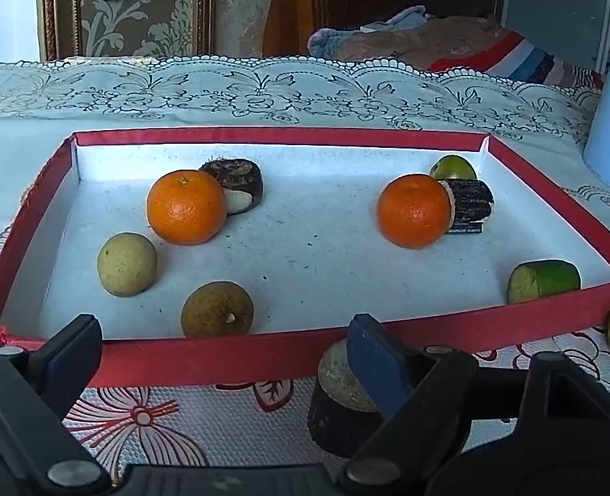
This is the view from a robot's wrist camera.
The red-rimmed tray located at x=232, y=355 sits 178mm from the camera.
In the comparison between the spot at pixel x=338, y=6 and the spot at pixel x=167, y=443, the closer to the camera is the spot at pixel x=167, y=443.
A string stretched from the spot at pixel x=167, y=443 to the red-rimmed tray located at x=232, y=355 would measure 41mm.
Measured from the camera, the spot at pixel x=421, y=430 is 76mm away.
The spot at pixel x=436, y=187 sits 284mm from the camera.
